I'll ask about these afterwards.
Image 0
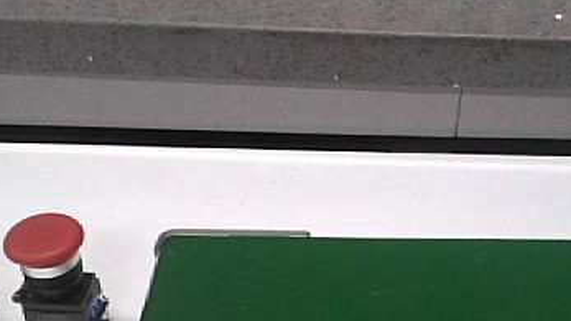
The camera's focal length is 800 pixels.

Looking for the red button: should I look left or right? Left.
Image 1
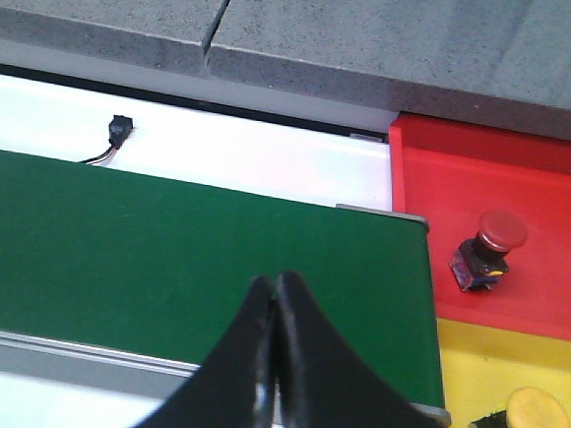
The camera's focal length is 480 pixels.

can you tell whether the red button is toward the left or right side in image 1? Right.
